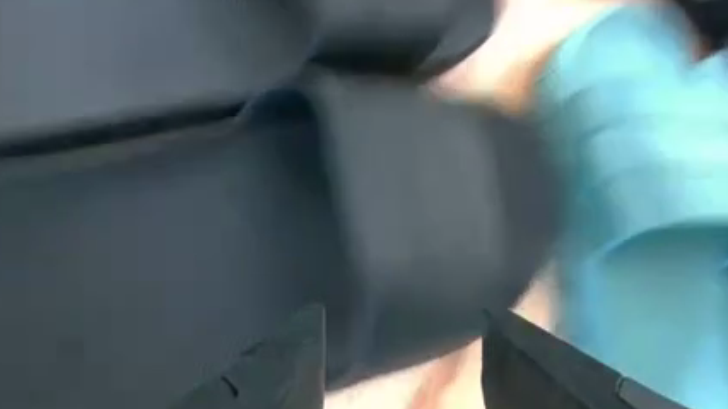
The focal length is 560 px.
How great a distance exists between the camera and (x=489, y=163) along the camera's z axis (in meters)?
0.201

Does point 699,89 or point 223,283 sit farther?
point 699,89

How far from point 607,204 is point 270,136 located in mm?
145

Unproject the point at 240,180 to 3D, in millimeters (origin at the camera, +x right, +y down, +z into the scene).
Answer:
(-42, -8, 188)

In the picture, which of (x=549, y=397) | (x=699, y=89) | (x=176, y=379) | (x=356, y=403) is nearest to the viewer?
(x=549, y=397)

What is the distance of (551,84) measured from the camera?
0.281m

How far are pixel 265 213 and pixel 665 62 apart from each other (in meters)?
0.222

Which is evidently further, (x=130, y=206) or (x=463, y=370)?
(x=463, y=370)

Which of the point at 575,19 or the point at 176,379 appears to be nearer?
the point at 176,379

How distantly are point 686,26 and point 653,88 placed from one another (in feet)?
0.450

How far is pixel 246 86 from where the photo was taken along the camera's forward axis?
0.193 meters

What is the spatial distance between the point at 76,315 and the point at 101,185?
0.040 m

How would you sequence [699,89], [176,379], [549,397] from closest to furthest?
1. [549,397]
2. [176,379]
3. [699,89]

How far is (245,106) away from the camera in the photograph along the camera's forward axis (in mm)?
193

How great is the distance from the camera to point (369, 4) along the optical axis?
0.196m

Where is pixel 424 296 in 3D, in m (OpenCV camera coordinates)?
(0.019, 0.029, 0.172)

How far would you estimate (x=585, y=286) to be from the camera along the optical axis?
249mm

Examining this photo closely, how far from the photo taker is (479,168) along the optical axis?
0.195 metres

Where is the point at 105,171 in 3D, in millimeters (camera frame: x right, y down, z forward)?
(-81, -10, 173)

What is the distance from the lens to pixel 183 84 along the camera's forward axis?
0.185 meters

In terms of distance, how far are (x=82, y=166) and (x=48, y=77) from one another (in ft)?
0.092

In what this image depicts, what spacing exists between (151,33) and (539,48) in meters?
0.212

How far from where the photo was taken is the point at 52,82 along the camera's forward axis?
16.8 centimetres
